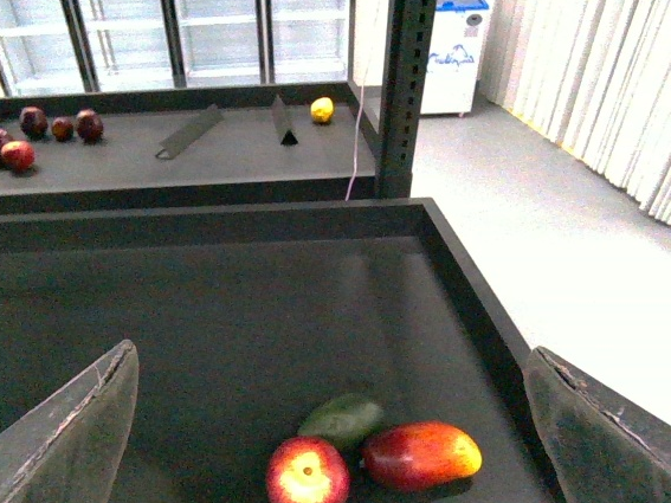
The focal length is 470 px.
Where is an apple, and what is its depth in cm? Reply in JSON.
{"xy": [307, 482], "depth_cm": 43.2}
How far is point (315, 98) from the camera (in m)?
1.562
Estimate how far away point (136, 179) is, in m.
1.130
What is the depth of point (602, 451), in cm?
7.7
